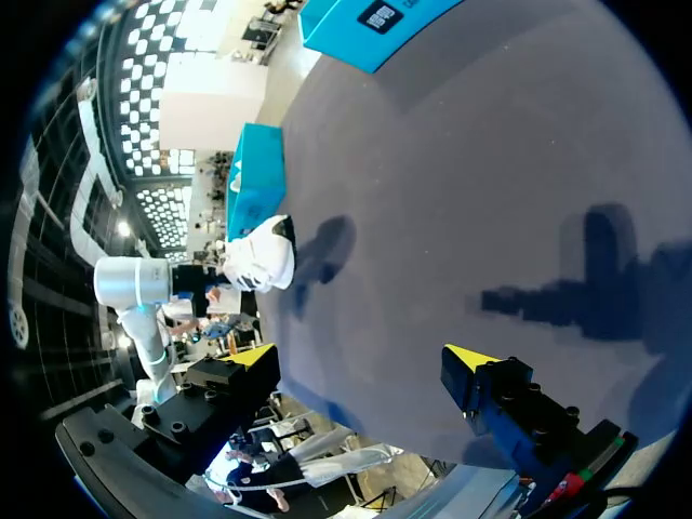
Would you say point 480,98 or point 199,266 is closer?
point 480,98

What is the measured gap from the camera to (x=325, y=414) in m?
0.522

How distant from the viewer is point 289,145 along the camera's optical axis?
0.601 metres

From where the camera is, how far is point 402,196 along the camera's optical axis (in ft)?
0.939

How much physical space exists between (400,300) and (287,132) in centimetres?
64.7

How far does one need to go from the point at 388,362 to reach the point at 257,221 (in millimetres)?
634

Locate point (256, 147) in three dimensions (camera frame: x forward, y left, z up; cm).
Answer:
(59.2, 32.9, 37.2)

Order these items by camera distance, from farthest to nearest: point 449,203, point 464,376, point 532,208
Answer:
1. point 449,203
2. point 532,208
3. point 464,376

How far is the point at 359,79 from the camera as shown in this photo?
13.08 inches

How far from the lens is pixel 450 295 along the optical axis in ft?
0.791

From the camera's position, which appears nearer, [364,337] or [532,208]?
[532,208]

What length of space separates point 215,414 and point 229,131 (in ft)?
21.650

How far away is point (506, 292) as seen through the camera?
0.189m

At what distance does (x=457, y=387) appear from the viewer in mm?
83

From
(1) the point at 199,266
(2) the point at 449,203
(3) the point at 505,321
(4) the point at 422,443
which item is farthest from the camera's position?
(1) the point at 199,266

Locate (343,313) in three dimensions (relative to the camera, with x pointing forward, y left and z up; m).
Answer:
(0.410, 0.033, -0.087)

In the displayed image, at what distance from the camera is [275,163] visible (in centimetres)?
61.3

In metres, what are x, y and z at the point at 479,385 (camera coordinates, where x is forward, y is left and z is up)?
(0.066, -0.043, -0.043)

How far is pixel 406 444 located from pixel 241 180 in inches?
28.30

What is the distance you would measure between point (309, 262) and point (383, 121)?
33.4 cm

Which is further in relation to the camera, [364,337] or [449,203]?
[364,337]

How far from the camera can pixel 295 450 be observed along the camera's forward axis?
51.25 inches

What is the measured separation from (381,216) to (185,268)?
0.412 meters
